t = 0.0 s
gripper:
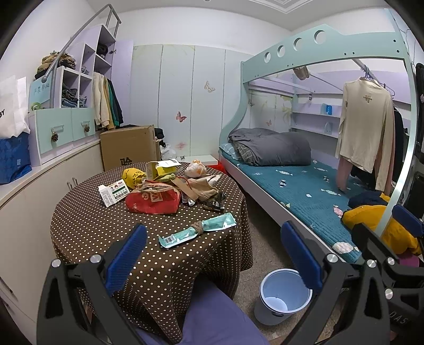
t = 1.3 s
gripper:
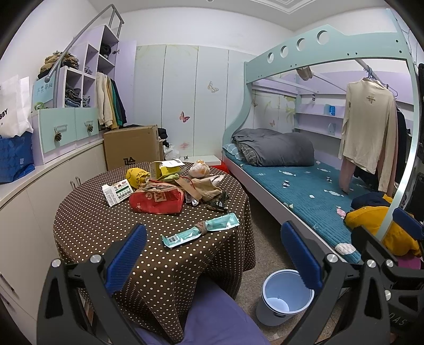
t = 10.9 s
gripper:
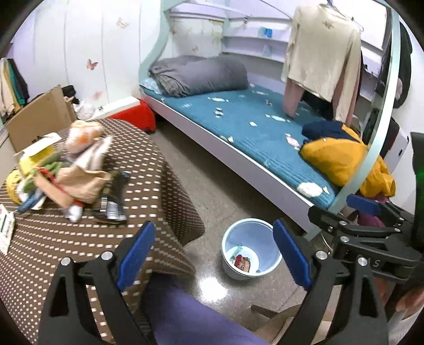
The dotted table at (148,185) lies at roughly 18.9 cm from the camera.
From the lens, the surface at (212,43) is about 159.5 cm away.
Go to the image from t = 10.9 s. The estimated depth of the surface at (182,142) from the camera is 148.6 cm.
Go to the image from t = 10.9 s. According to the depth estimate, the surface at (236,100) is 122.3 cm from the camera.
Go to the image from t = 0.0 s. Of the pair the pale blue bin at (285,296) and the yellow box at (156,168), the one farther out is the pale blue bin.
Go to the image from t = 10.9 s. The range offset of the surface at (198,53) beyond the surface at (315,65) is 102.0 cm.
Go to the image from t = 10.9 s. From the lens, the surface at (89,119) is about 110.0 cm away.
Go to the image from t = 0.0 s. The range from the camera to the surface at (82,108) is 85.6 cm.
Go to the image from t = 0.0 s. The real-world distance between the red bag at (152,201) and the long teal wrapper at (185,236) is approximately 12.2 cm.
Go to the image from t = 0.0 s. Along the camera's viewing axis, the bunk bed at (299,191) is 105.2 cm out.
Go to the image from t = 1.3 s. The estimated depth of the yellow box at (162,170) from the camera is 38.5 cm.
